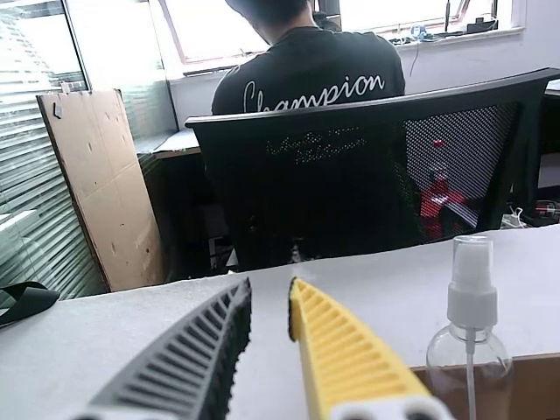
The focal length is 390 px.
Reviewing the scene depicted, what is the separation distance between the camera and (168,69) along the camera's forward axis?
1705 millimetres

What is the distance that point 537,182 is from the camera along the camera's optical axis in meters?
1.785

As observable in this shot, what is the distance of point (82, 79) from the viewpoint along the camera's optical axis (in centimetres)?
102.0

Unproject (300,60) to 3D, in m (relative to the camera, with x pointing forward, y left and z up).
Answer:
(0.751, -0.038, 0.284)

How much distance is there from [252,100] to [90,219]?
19.75 inches

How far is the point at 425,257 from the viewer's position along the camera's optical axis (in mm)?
457

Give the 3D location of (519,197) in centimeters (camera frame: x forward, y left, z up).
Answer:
(186.2, -112.0, 6.3)

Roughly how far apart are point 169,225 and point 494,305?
4.562ft

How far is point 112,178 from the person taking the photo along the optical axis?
1.078m

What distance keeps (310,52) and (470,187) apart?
38.5 centimetres

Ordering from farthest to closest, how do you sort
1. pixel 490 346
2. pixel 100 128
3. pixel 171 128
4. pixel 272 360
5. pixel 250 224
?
pixel 171 128 > pixel 100 128 > pixel 250 224 > pixel 272 360 > pixel 490 346

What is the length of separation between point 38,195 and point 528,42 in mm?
2034

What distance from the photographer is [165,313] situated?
438 mm

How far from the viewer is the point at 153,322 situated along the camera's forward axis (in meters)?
0.427

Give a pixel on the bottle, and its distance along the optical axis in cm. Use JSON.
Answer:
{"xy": [467, 337], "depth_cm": 19.4}

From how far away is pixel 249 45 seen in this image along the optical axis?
1.769m

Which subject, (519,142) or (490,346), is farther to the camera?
(519,142)

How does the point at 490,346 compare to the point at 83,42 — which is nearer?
the point at 490,346
